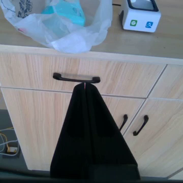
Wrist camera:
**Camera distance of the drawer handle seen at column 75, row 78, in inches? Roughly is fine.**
18 inches

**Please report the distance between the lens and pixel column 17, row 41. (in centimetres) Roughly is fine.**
39 centimetres

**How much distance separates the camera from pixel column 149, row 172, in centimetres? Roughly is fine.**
103 centimetres

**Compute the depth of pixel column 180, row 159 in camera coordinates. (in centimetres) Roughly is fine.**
88 centimetres

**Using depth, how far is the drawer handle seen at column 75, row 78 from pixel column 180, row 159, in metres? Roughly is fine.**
0.74 metres

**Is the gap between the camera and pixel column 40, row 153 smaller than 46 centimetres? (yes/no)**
no

